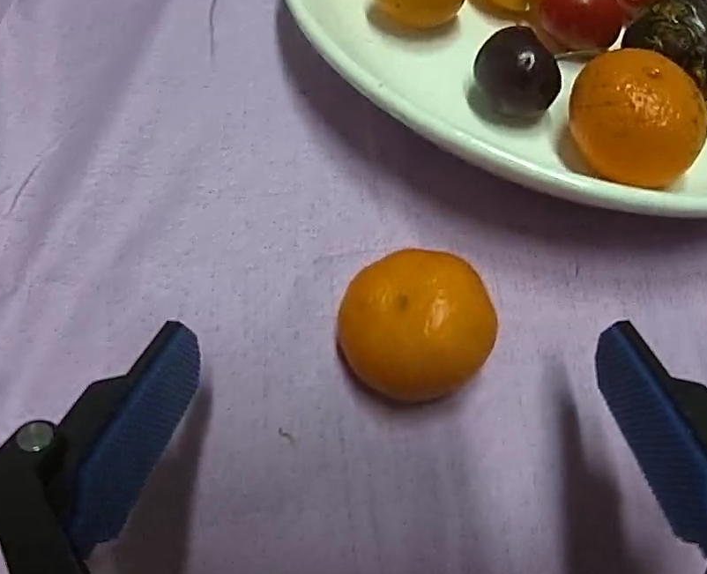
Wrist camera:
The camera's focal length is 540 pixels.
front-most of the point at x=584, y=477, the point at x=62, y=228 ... The point at x=584, y=477.
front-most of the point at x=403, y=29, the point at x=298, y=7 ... The point at x=298, y=7.
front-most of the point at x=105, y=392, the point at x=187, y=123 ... The point at x=105, y=392.
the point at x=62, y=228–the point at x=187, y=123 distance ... 5.7 centimeters.
